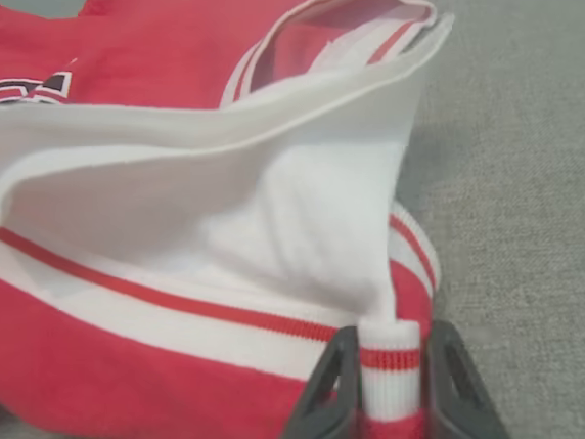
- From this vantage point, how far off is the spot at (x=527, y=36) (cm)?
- roughly 17.8 centimeters
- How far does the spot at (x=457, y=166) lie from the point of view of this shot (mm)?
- roughly 140 millimeters
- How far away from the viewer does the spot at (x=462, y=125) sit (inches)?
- roughly 6.0 inches
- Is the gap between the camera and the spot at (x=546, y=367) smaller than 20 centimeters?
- yes
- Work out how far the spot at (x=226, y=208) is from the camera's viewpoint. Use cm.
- roughly 12.5 centimeters
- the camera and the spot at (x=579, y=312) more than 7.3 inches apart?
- no
